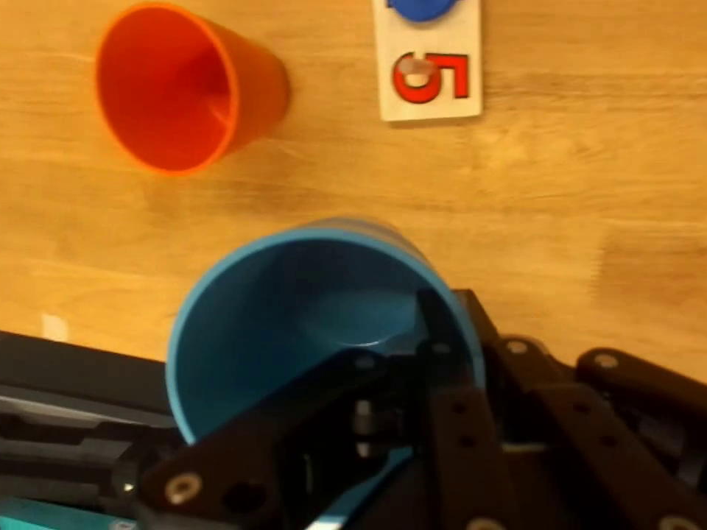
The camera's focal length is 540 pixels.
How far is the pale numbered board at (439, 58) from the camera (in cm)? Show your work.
Actual size ≈ 5.4 cm
Edge pixels: (377, 60), (481, 58)
Apparent size = √((481 - 377)² + (60 - 58)²) = 104 px
Distance = focal length · actual size / apparent size = 540 · 5.4 / 104 = 28.0 cm
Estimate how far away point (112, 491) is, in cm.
80.4
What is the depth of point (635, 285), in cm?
29.6
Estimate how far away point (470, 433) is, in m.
0.090
